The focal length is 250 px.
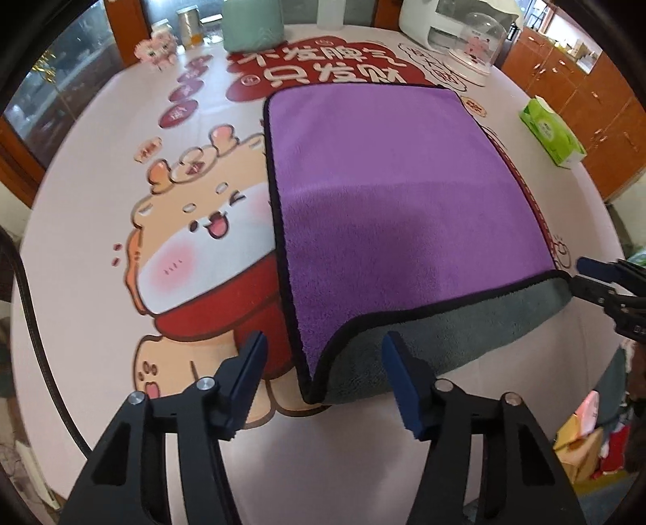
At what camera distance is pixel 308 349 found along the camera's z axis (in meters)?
0.151

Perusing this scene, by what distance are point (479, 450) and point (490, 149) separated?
334 millimetres

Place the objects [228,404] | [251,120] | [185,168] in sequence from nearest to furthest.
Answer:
1. [228,404]
2. [185,168]
3. [251,120]

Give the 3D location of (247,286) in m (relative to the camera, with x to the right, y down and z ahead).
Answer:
(-0.050, 0.009, 0.166)

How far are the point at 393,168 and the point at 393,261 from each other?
92 millimetres

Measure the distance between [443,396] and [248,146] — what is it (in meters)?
0.240

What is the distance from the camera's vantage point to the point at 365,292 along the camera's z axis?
165mm

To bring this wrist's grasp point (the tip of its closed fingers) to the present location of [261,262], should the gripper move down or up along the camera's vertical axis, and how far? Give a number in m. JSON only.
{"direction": "up", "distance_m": 0.042}

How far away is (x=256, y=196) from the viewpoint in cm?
18.9

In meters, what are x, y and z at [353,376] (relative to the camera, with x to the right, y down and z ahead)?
(0.018, 0.058, 0.132)

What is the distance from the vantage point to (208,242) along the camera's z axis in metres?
0.174

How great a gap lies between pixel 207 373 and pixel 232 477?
0.259 feet

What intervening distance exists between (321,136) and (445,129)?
0.158 metres

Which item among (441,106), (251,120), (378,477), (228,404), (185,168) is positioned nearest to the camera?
(228,404)

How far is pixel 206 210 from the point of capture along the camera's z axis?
0.183 m

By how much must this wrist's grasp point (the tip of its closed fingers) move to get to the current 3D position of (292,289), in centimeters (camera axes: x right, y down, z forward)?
(-1.8, -2.4, 3.2)

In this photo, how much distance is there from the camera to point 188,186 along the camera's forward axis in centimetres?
19.0

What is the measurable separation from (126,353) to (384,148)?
0.288 metres

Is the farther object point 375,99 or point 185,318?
point 375,99

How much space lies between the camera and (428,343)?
0.483ft

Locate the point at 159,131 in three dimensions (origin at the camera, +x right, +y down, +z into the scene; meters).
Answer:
(-0.195, -0.172, 0.216)

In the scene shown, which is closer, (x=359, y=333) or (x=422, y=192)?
(x=359, y=333)

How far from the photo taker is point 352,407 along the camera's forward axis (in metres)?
0.144

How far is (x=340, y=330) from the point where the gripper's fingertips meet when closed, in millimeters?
14

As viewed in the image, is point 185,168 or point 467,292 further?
point 185,168

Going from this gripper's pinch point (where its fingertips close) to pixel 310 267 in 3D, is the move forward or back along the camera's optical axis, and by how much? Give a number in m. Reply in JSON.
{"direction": "forward", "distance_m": 0.038}

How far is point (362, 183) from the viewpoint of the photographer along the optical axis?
194mm
